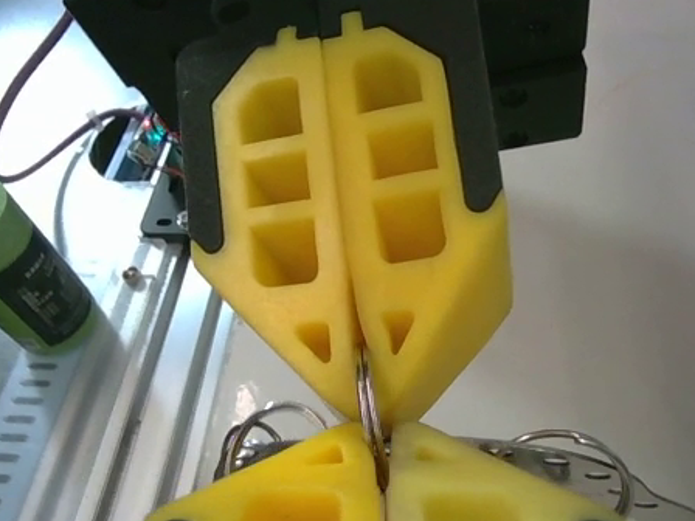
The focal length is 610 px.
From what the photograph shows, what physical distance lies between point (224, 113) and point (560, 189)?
35.0cm

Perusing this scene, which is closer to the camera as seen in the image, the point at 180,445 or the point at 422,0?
the point at 422,0

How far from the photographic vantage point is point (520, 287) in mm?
368

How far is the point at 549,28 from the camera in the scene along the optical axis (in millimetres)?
129

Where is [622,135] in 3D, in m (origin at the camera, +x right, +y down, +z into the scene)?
(0.202, -0.091, 0.432)

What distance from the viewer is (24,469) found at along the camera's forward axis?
0.336m

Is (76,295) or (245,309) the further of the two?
(76,295)

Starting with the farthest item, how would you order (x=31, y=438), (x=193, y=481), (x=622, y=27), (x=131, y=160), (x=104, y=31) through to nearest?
(x=622, y=27) > (x=131, y=160) > (x=31, y=438) > (x=193, y=481) > (x=104, y=31)

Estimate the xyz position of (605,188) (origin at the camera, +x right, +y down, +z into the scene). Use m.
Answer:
(0.177, -0.049, 0.406)

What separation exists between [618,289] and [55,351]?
337 mm

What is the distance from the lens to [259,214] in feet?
0.320

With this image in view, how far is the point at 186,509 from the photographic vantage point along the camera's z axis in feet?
0.223

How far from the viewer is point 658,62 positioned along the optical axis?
475mm

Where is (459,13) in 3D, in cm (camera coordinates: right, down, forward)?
(1.9, -4.1, 9.8)

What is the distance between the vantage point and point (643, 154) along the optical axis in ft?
1.379

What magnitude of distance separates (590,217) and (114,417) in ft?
1.033

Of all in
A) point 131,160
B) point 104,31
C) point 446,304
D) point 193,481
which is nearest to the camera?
point 446,304

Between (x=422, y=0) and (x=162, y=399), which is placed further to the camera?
(x=162, y=399)

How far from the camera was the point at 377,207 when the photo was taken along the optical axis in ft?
0.308

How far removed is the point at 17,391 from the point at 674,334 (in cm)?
38.0

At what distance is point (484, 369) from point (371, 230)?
26.6cm

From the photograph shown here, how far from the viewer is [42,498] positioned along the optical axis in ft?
1.070

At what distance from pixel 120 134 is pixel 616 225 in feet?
1.245
